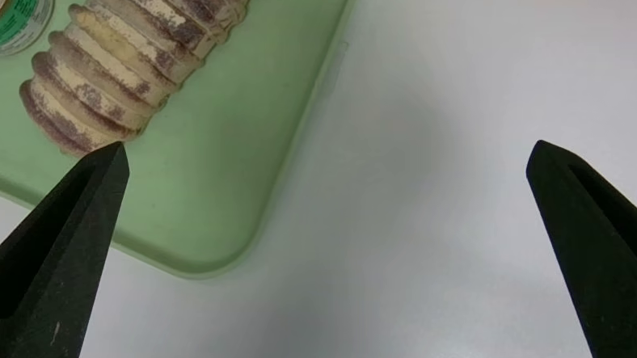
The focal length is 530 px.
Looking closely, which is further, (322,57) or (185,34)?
(322,57)

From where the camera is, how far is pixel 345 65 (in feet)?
0.88

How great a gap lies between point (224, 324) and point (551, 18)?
0.22 m

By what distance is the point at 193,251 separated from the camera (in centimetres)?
26.4

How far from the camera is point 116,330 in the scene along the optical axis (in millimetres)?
264

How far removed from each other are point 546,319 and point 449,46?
0.447 feet

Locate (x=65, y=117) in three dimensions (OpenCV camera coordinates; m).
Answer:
(-0.120, -0.029, 0.241)

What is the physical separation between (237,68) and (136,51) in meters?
0.05

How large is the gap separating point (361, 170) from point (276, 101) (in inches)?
2.23

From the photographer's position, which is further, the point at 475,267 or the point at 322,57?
the point at 322,57

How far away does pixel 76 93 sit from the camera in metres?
0.24

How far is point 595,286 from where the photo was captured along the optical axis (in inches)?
3.54

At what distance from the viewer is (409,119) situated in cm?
26.2

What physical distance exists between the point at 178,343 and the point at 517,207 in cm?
17.8

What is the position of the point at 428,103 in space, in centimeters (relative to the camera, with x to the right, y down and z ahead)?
(5.3, -3.7, 26.2)

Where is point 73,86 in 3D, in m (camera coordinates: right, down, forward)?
(-0.115, -0.044, 0.238)

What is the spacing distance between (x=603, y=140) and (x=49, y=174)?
0.28 meters

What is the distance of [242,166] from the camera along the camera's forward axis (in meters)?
0.27

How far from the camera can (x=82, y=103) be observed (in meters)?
0.24

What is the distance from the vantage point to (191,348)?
25.9 centimetres
